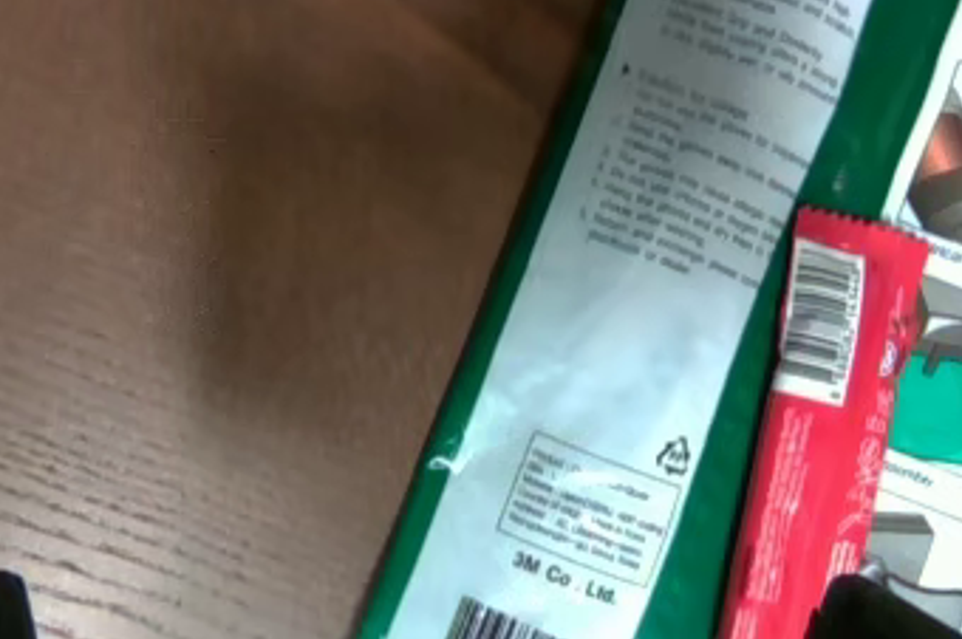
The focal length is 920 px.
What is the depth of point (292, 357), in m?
0.20
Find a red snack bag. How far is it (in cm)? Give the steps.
Location: (855, 258)
Opposite edges: (745, 507), (867, 532)
Size in pixels = sqrt((867 - 745)^2 + (532 - 507)^2) = 125 px
Real size ≈ 2.7 cm
Distance from the camera = focal length * real size / size in pixels = 920 * 2.7 / 125 = 19.9 cm
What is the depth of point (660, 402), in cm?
19.2
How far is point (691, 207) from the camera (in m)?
0.19
